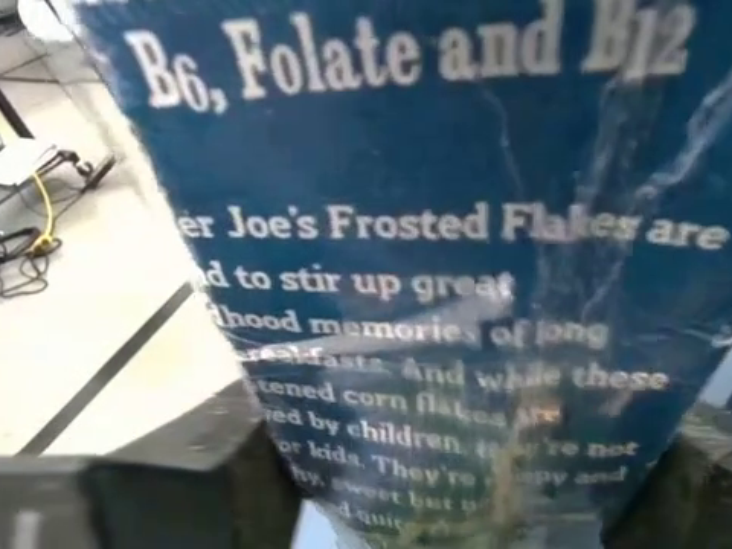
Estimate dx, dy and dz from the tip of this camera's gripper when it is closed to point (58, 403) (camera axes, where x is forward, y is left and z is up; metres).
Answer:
(1.534, 1.014, -0.399)

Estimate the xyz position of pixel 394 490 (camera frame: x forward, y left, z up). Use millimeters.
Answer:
(75, -4, -33)

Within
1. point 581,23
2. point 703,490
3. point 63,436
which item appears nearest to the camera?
point 581,23

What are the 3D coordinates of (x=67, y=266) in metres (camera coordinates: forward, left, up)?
(2.208, 1.296, 0.036)

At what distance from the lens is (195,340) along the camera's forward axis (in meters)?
1.732

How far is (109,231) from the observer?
2.355 meters

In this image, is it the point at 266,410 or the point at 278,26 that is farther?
the point at 266,410

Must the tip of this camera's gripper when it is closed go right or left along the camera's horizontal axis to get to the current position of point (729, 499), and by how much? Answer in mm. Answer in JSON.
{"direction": "right", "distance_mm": 25}

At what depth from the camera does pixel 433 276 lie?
5.0cm

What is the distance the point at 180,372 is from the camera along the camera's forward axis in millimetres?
1633

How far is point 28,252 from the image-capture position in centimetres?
234.1

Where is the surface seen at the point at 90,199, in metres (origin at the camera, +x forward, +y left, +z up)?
(2.618, 1.420, 0.390)

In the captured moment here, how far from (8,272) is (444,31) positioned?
274.1cm

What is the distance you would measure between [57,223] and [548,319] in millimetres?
2900

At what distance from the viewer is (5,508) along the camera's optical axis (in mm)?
37

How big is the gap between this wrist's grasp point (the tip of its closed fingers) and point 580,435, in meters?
0.048

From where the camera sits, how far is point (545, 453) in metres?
0.064

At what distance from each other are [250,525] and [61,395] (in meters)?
1.910

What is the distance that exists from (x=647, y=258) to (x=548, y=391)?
20mm

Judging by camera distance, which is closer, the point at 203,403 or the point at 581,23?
the point at 581,23

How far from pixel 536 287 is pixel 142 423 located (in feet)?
5.527

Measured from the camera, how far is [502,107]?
0.129 ft

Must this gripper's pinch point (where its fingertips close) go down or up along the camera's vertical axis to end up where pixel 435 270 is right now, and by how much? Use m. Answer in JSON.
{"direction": "up", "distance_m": 0.020}

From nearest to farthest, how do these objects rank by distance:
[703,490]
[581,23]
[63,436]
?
[581,23]
[703,490]
[63,436]

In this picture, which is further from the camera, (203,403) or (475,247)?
(203,403)

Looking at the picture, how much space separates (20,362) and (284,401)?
2160mm

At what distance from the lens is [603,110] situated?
3.8 centimetres
